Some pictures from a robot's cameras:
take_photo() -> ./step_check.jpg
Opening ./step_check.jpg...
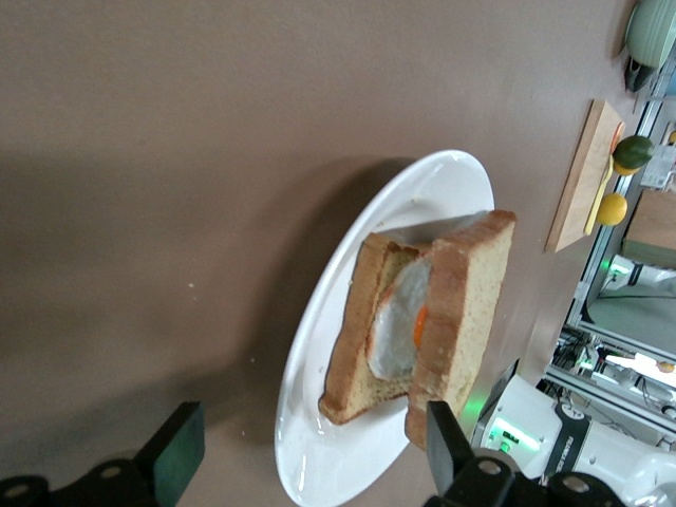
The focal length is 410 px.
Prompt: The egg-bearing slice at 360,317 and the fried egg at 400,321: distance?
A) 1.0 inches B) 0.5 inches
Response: A

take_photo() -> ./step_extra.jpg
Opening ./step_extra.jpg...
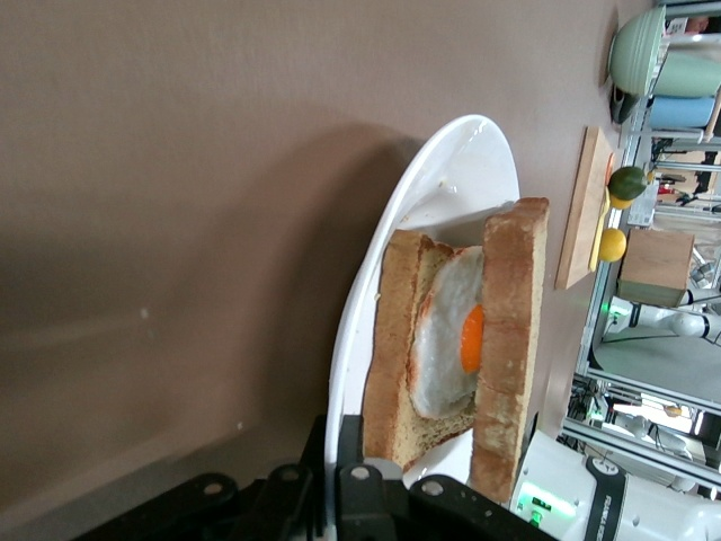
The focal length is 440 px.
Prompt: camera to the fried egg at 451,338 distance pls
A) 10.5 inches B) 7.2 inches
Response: B

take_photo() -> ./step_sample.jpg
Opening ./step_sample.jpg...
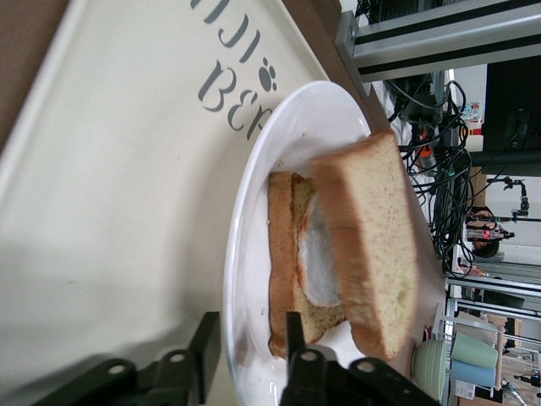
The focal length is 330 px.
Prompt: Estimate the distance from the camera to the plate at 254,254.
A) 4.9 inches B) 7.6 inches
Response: B

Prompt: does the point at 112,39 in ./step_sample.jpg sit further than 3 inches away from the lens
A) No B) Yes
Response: B

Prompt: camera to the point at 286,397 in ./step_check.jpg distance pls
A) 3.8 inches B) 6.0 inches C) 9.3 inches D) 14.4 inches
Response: B

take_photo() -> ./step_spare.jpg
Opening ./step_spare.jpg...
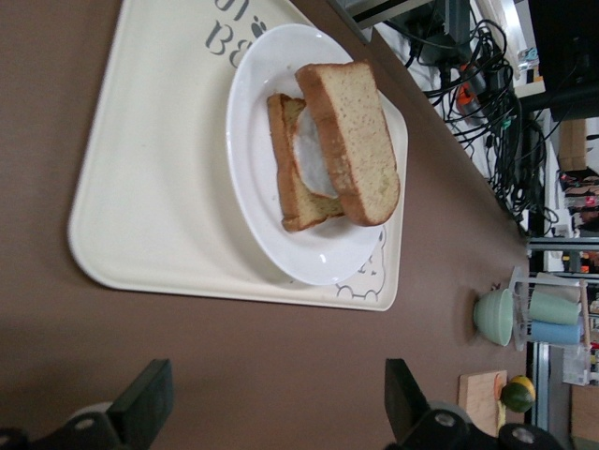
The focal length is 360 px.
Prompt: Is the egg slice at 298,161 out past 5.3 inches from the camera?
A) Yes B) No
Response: A

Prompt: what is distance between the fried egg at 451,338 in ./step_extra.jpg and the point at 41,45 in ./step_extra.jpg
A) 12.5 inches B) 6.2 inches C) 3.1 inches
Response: B

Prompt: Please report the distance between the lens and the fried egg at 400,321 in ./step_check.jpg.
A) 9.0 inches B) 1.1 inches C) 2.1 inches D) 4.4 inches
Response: A

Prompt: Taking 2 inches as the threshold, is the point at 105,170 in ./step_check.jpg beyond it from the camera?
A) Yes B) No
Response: A

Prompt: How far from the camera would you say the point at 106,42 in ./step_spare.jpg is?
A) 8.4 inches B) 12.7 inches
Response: A

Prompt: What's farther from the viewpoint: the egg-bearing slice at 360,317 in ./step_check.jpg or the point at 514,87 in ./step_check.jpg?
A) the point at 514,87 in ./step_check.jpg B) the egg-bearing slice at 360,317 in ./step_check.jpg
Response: A

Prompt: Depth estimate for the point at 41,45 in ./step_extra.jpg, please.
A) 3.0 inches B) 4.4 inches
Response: A

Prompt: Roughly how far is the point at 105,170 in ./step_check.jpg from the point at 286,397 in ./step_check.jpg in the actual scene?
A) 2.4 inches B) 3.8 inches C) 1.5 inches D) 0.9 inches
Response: B

